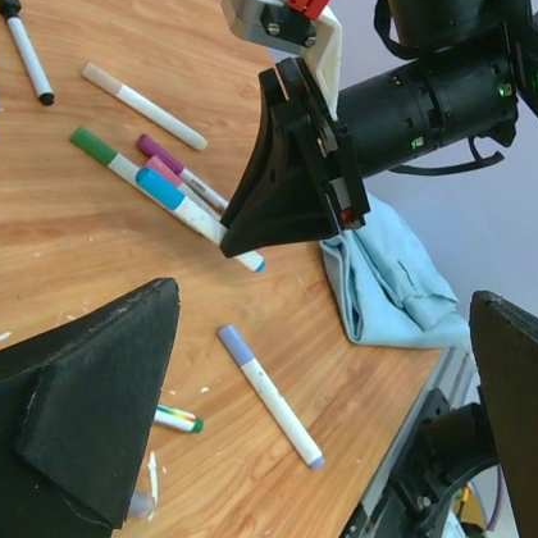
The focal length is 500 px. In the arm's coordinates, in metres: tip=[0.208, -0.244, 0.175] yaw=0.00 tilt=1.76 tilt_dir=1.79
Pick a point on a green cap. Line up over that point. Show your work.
Green cap: at (83, 137)
Where the gripper would land: (25, 489)
Offset right in the image ≈ -0.085 m (measured parallel to the ground, though from here the point appears right of the landing spot)
Offset up in the image ≈ 0.208 m
Image right, in the arm's axes = (cos(yaw), sin(yaw)) = (cos(0.00), sin(0.00)) = (1.000, 0.000)
Image up, in the arm's axes = (-sin(yaw), cos(yaw)) = (0.000, 1.000)
Move = offset right · image right + offset up · image up = -0.085 · (1.000, 0.000) + 0.208 · (0.000, 1.000) = (-0.085, 0.208) m
New position = tip + move = (0.208, -0.244) + (-0.085, 0.208) = (0.123, -0.036) m
Length of the move = √((-0.085)² + 0.208²) = 0.225 m
Lined up before moving (within 0.02 m)? 0.225 ≥ 0.02, so no
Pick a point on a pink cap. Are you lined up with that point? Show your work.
Pink cap: at (146, 144)
Where the gripper would land: (25, 489)
Offset right in the image ≈ -0.050 m (measured parallel to the ground, though from here the point appears right of the landing spot)
Offset up in the image ≈ 0.254 m
Image right, in the arm's axes = (cos(yaw), sin(yaw)) = (cos(0.00), sin(0.00)) = (1.000, 0.000)
Image up, in the arm's axes = (-sin(yaw), cos(yaw)) = (0.000, 1.000)
Move = offset right · image right + offset up · image up = -0.050 · (1.000, 0.000) + 0.254 · (0.000, 1.000) = (-0.050, 0.254) m
New position = tip + move = (0.208, -0.244) + (-0.050, 0.254) = (0.158, 0.010) m
Length of the move = √((-0.050)² + 0.254²) = 0.259 m
Lined up (within 0.02 m)? 0.259 ≥ 0.02, so no
